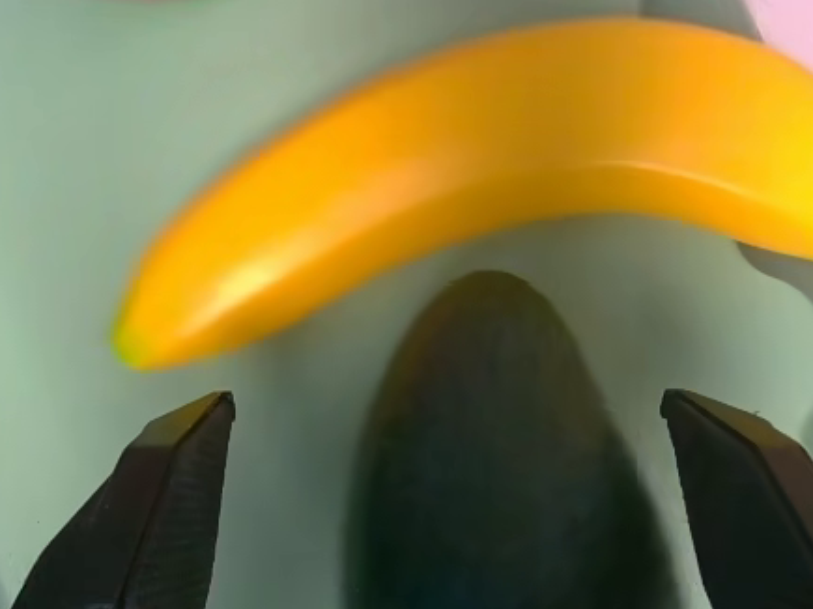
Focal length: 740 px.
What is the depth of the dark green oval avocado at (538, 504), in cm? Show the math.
Physical size ≈ 6.3 cm
Endpoints: (348, 504), (653, 504)
Apparent size = 653 - 348 = 305 px
Distance from the camera = focal length · physical size / apparent size = 740 · 6.3 / 305 = 15.3 cm
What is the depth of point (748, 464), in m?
0.099
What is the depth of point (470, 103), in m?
0.137
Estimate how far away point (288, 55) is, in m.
0.166
